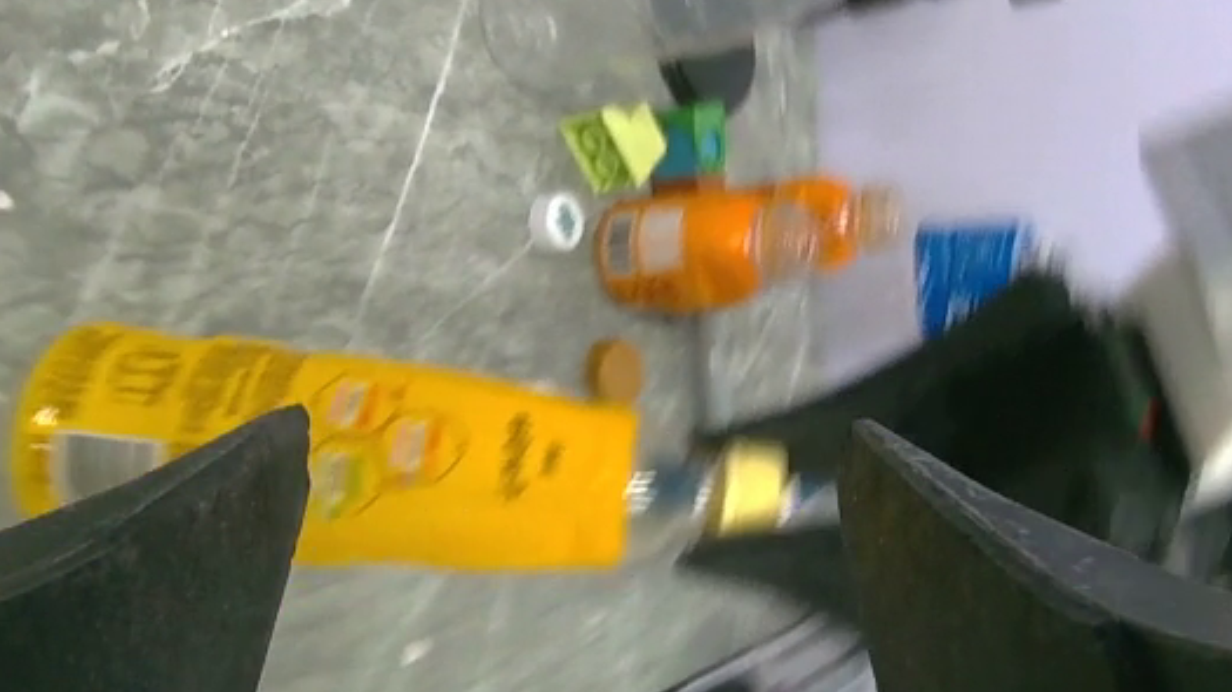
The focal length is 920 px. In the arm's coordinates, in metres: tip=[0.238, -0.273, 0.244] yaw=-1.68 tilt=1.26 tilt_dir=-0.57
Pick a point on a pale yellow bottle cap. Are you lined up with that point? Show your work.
Pale yellow bottle cap: pixel (756, 467)
Spot straight below the gripper: (92, 438)
Error right in the picture ≈ 0.127 m
Error up in the picture ≈ -0.006 m
Picture right, in the arm's axes = (cos(yaw), sin(yaw)) = (cos(-1.68), sin(-1.68)) = (-0.109, -0.994)
Picture up, in the arm's axes = (-sin(yaw), cos(yaw)) = (0.994, -0.109)
Move = error right * picture right + error up * picture up = 0.127 * (-0.109, -0.994) + (-0.006) * (0.994, -0.109) = (-0.020, -0.126) m
Goal = tip + move = (0.238, -0.273) + (-0.020, -0.126) = (0.218, -0.399) m
Length of the move = sqrt((-0.020)^2 + (-0.126)^2) = 0.128 m
Lined up (within 0.02 m)? 0.128 >= 0.02, so no
